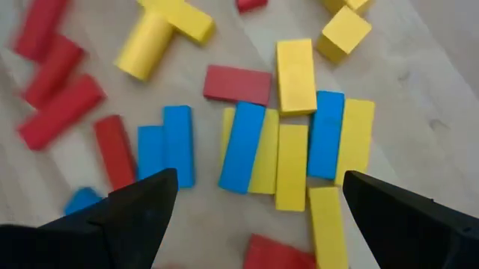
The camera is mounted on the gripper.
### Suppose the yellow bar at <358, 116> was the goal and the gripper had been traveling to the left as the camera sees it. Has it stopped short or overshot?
Overshot.

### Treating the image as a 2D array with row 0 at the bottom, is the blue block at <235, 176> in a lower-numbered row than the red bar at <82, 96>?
Yes.

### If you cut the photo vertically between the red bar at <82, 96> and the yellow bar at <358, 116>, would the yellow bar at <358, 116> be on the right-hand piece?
Yes.

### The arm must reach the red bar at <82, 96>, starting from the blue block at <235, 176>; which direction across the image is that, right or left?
Left.

